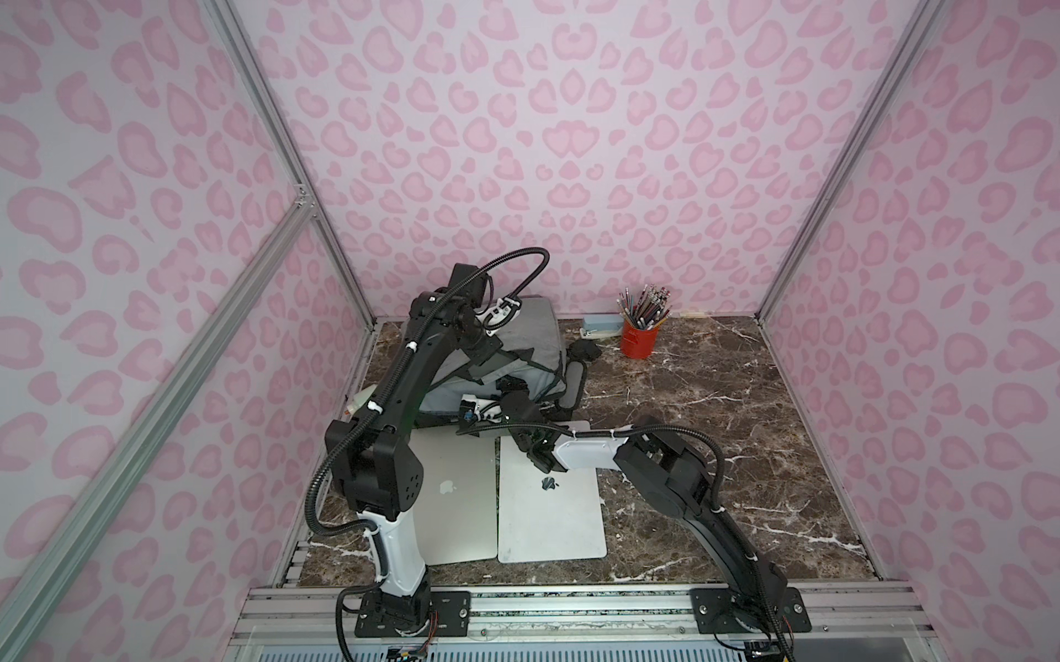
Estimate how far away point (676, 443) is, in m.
0.608
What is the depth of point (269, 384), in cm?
85.0
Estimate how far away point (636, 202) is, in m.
0.999
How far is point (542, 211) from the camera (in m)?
1.017
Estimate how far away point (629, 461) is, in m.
0.579
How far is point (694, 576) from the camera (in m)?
0.793
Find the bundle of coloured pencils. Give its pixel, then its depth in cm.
(652, 307), 104.2 cm
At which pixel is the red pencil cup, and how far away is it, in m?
(635, 342), 1.083 m
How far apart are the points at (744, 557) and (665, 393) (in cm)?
48.3
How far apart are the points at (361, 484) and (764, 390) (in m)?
0.965
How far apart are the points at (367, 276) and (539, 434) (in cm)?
71.0
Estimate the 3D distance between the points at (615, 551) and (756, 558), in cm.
28.5
